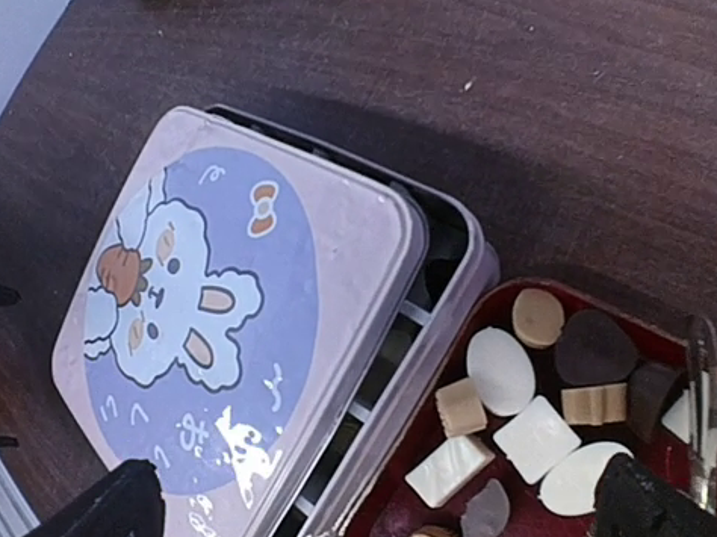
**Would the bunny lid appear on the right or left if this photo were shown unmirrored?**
Left.

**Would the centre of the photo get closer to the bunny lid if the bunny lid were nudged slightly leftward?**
No.

